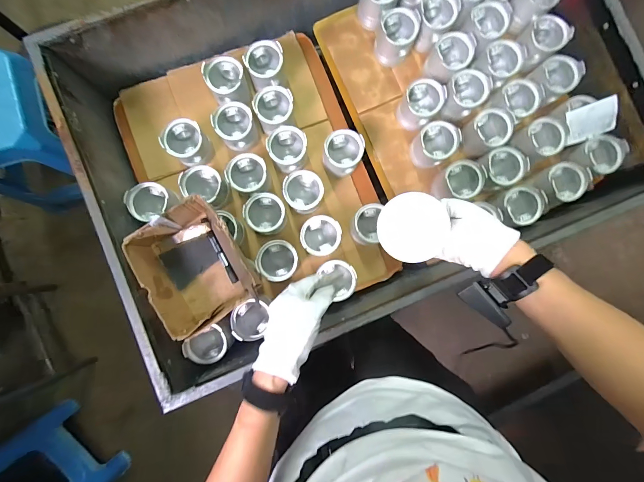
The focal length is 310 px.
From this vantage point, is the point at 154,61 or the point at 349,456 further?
the point at 154,61

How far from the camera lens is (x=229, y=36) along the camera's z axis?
0.72m

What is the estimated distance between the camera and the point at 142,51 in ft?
2.24

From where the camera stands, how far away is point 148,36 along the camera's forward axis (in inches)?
25.78

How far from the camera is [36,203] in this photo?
47.78 inches

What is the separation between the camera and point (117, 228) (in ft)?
1.95

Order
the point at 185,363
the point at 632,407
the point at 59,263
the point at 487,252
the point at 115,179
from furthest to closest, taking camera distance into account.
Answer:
the point at 59,263, the point at 115,179, the point at 185,363, the point at 487,252, the point at 632,407

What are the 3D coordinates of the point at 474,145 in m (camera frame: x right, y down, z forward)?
(0.349, -0.218, 0.703)

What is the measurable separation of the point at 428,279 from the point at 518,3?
2.168 feet

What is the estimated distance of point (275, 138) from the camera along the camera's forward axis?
691 mm

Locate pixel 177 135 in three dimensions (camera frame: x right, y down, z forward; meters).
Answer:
(-0.318, -0.234, 0.679)

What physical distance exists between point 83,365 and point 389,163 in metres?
1.39

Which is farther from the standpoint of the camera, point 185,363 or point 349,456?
point 185,363

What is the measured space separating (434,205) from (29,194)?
1.48 meters

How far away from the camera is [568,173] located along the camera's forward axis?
26.08 inches

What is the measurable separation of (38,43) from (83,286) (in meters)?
1.03

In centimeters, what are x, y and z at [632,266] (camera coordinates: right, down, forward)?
(127.8, 10.5, 126.4)

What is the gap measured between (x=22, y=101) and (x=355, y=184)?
910mm

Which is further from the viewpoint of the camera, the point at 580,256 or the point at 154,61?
the point at 580,256

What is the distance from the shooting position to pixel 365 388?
16.45 inches

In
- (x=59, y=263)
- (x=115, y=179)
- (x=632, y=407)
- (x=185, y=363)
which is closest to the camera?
(x=632, y=407)

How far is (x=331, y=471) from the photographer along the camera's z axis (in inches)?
11.87

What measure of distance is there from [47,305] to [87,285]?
5.77 inches
